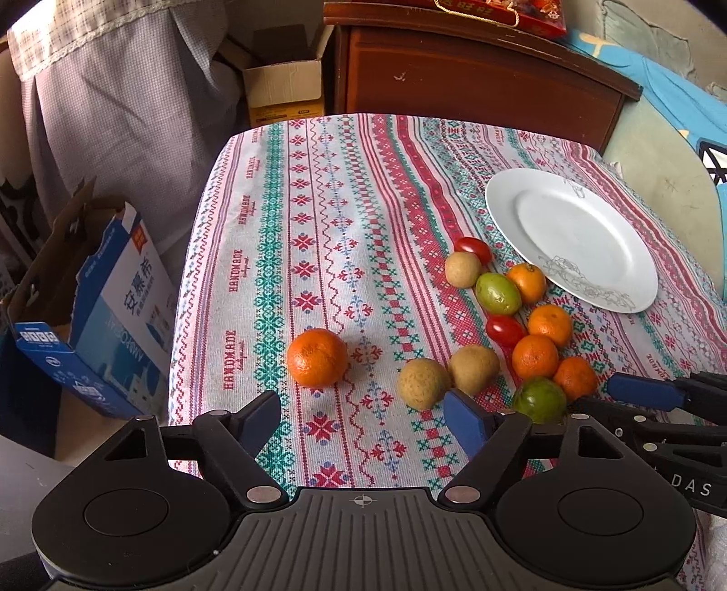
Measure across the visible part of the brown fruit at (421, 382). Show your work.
Real span ≈ 2.7 cm
Opposite edges: (404, 401), (440, 364)
Span in the image = √((440 − 404)² + (401 − 364)²) = 52 px
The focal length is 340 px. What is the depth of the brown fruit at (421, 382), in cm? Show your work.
Depth = focal length × real span / span in the image = 340 × 2.7 / 52 = 17.7 cm
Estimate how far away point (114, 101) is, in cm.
29.6
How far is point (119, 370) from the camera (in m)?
0.36
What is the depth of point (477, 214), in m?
0.29
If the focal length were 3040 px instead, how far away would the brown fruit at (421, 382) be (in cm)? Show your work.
Depth = focal length × real span / span in the image = 3040 × 2.7 / 52 = 157.8 cm
